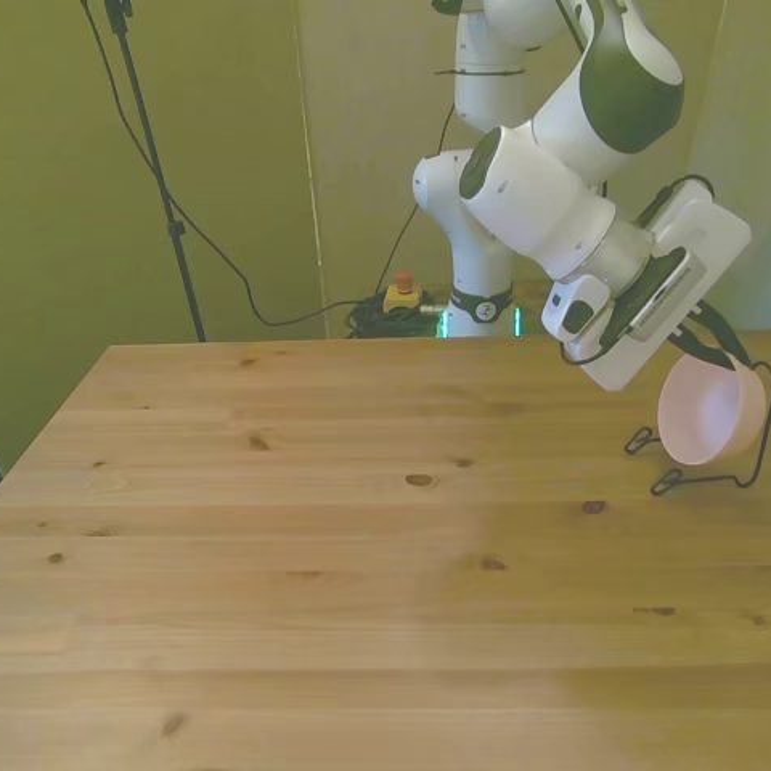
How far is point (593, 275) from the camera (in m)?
0.574
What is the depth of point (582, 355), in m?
0.616
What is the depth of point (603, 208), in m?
0.568
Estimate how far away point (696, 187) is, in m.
0.583
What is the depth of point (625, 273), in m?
0.570
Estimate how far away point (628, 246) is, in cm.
56.6
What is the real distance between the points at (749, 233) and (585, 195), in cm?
16.0
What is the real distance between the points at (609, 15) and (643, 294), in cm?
24.7
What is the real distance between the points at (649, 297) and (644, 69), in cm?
19.8
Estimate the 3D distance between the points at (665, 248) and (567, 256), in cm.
9.7
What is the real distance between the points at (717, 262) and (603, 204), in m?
0.125
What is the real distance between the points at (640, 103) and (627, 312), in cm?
18.5
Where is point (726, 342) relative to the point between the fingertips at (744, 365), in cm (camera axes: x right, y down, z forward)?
-2.8, -2.2, -1.9
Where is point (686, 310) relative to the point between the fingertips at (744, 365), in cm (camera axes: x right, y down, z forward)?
-7.6, -5.1, -3.6
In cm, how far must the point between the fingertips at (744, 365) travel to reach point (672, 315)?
10.7
